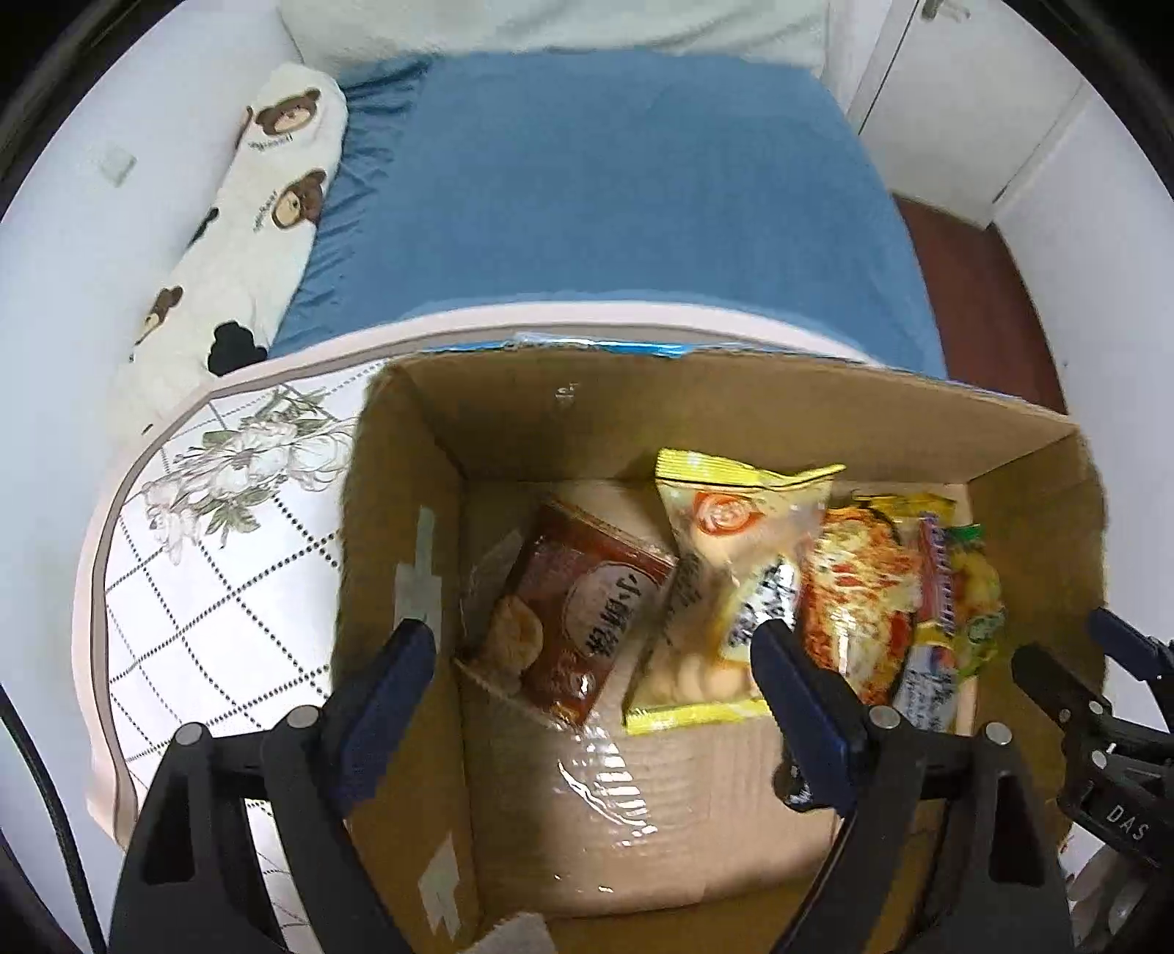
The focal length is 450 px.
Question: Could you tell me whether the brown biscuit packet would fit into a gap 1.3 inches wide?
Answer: Nope

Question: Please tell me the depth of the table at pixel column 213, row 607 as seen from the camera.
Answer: 7.0 inches

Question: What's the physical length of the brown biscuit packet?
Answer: 3.2 inches

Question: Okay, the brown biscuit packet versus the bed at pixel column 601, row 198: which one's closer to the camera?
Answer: The brown biscuit packet

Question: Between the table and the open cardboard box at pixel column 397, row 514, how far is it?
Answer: 6.5 inches

